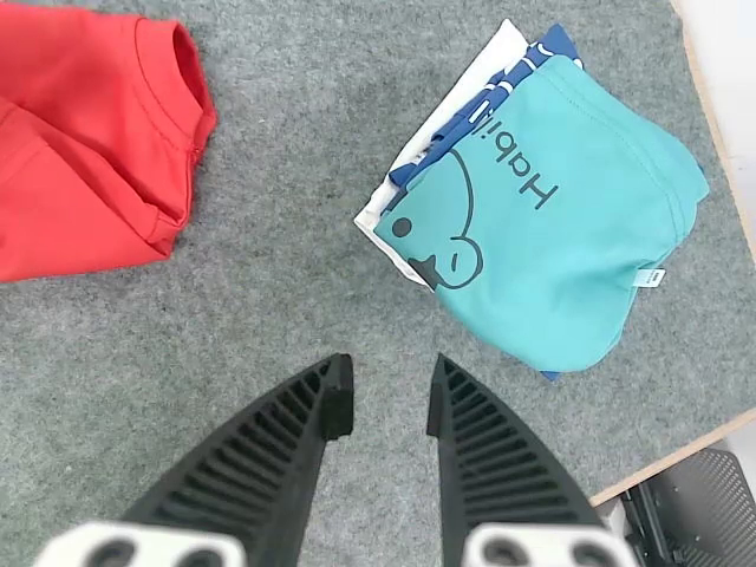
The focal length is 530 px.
Please work out how wide the teal shirt seen at [532, 227] is.
(1) 52.9 centimeters
(2) 13.0 centimeters
(3) 33.1 centimeters
(4) 20.8 centimeters
2
From where the camera stands, is the red shirt seen at [109, 112] or the teal shirt seen at [532, 227] closer?
(1) the teal shirt
(2) the red shirt
2
